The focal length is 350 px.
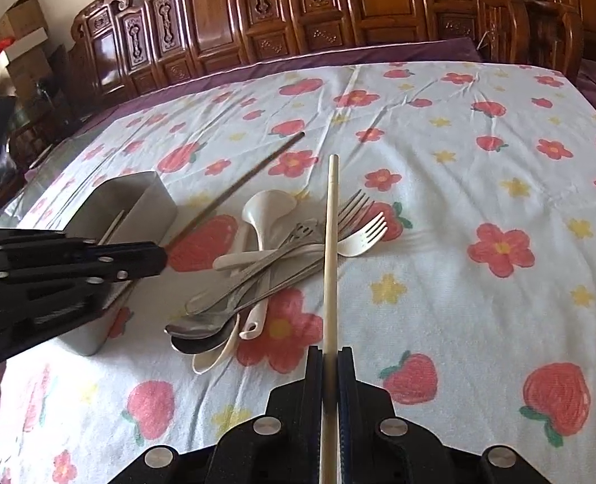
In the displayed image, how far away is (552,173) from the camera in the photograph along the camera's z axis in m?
0.281

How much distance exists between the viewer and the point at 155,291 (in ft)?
1.010

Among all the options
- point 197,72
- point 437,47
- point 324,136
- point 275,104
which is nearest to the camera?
point 324,136

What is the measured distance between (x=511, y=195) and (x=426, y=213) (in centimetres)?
8.8

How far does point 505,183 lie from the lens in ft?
0.943

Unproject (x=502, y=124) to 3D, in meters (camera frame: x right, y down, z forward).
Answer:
(0.248, -0.152, 0.361)

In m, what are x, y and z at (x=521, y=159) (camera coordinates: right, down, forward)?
(0.235, -0.094, 0.307)

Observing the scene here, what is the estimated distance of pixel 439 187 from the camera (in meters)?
0.305

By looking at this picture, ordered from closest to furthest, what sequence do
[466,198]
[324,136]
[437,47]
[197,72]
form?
[466,198] < [324,136] < [437,47] < [197,72]

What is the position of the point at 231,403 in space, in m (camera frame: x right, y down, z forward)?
(-0.046, 0.106, 0.211)

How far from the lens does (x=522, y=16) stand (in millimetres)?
476

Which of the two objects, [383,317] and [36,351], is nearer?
[383,317]

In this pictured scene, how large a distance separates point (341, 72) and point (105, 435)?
0.645 meters

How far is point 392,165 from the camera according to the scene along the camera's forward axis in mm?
347

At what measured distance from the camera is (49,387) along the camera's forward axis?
10.23 inches

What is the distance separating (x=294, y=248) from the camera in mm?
285

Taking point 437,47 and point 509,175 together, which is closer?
point 509,175

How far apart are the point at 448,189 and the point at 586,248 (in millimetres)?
139

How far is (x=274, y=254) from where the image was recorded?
0.282 metres

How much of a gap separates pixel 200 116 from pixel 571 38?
0.770m

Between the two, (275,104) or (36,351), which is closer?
(36,351)

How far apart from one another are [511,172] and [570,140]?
0.423ft

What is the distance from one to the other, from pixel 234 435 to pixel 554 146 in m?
0.424
